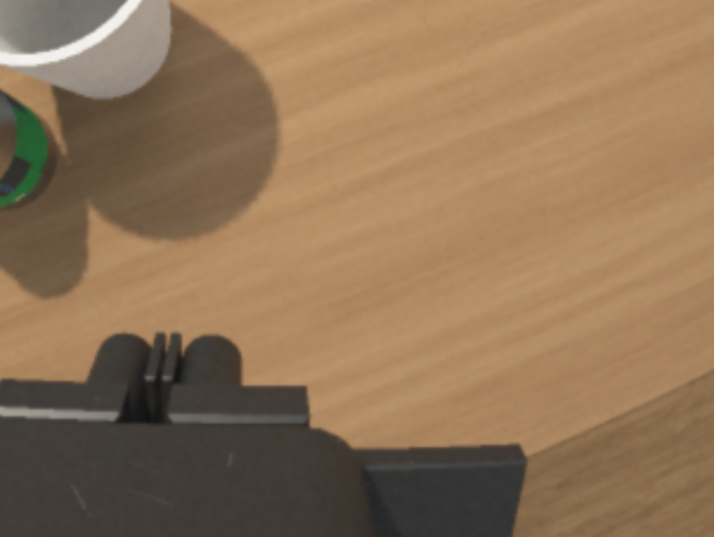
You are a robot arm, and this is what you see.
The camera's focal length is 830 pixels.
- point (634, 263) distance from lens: 32.8 cm
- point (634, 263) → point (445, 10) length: 12.7 cm
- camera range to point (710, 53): 33.2 cm
